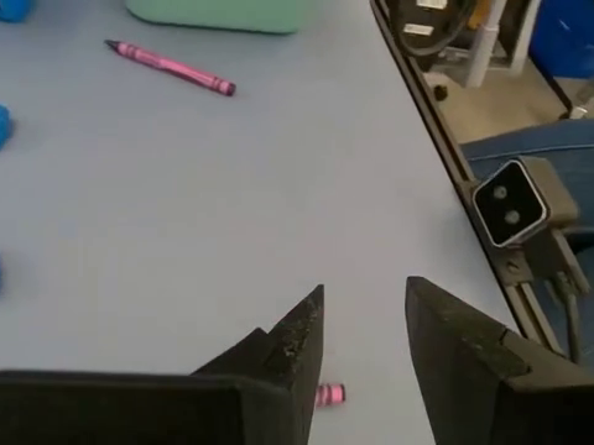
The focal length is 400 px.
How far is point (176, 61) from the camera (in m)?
0.271
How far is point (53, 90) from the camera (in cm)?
24.1
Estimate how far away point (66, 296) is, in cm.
18.3
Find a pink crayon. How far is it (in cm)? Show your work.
Pixel: (155, 61)
Endpoints: (105, 42), (234, 90)
Span in pixels = √((234 - 105)² + (90 - 42)²) = 138 px
True span ≈ 9.2 cm
Depth = focal length × true span / span in pixels = 400 × 9.2 / 138 = 26.7 cm
